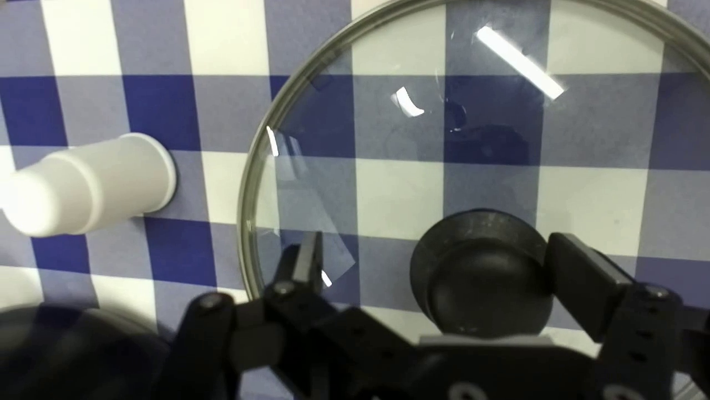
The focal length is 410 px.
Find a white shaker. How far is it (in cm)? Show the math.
Location: (94, 186)
Edge pixels: (75, 147), (99, 228)
Size in pixels = sqrt((99 - 75)^2 + (228 - 147)^2) = 84 px
Real size: about 4.0 cm
Distance = focal length * real size / size in pixels = 410 * 4.0 / 84 = 19.5 cm
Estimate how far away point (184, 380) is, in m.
0.08
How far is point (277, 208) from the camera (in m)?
0.22
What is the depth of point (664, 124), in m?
0.17
